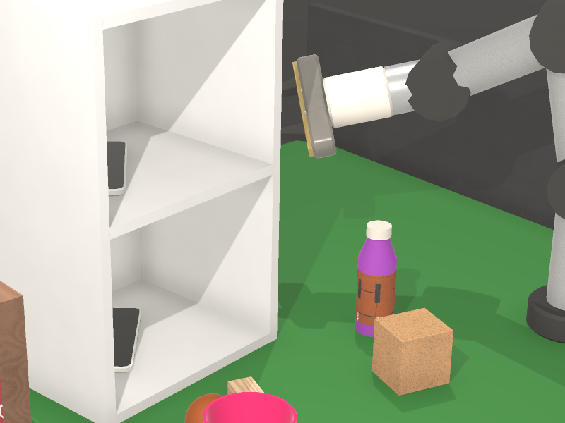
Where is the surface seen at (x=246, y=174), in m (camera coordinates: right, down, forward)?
(-0.039, -0.041, 1.453)

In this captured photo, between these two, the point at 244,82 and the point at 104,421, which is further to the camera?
the point at 244,82

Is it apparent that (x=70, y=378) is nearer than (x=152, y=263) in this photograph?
Yes

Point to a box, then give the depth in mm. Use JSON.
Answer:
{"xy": [412, 351], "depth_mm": 1447}

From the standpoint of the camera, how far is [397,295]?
169.4 cm

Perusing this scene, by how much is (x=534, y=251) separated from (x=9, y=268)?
2.506 ft

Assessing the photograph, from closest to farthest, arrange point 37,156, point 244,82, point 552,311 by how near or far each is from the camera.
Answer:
point 37,156
point 244,82
point 552,311

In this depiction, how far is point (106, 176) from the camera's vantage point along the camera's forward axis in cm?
128.5

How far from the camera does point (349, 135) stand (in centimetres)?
217.8

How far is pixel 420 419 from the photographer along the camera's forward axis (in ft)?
4.653

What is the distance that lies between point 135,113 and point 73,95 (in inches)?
13.51

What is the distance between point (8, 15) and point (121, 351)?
41.8 centimetres

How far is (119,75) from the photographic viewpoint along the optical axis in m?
1.569

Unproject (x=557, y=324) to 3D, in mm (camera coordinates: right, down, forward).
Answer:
(329, 135, 1573)

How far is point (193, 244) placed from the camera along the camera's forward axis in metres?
1.612

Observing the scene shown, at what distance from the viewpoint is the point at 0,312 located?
2.656 ft

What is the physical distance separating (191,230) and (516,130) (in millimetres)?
560

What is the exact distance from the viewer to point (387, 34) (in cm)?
205.5
